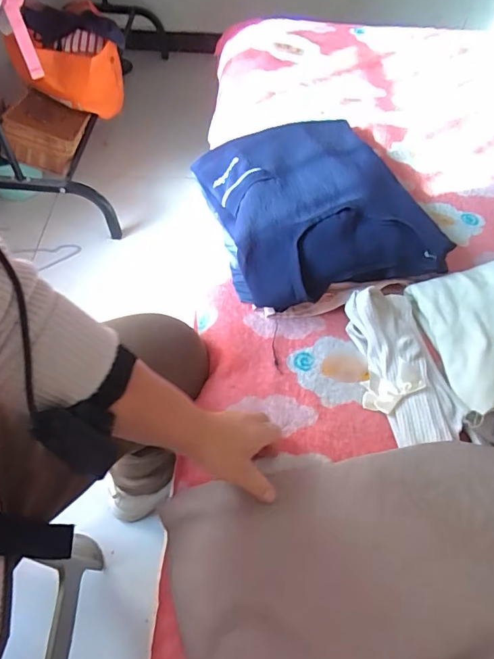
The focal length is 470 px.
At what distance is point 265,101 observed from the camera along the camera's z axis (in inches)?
36.68

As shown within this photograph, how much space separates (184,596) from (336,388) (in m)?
0.295

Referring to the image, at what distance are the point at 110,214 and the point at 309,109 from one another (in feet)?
1.933

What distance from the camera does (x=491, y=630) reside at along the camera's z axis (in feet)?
1.455

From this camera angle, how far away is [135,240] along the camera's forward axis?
1.300 metres

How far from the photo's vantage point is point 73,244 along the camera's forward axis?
1.268 metres

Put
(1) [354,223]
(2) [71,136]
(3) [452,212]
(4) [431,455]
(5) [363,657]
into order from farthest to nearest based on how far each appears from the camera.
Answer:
(2) [71,136]
(3) [452,212]
(1) [354,223]
(4) [431,455]
(5) [363,657]

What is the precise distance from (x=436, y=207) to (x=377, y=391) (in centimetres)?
39.4

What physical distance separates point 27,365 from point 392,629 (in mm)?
397

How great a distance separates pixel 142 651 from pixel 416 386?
0.632 metres

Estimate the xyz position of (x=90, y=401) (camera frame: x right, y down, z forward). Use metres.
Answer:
(-0.124, 0.057, 0.375)

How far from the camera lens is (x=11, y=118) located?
115.0 centimetres

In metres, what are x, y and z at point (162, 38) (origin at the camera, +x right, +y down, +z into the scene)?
(-0.312, -1.075, 1.741)

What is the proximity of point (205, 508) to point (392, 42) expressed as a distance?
42.71 inches

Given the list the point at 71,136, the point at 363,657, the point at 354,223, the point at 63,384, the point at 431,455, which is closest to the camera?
the point at 63,384

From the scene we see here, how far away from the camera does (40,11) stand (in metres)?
1.180

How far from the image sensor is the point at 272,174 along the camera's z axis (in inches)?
27.86

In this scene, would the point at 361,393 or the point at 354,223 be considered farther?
the point at 354,223

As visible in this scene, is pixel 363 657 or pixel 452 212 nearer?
pixel 363 657

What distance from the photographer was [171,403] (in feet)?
1.408

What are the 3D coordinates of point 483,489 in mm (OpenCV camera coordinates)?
(255, 173, 510)

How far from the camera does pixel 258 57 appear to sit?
984 millimetres
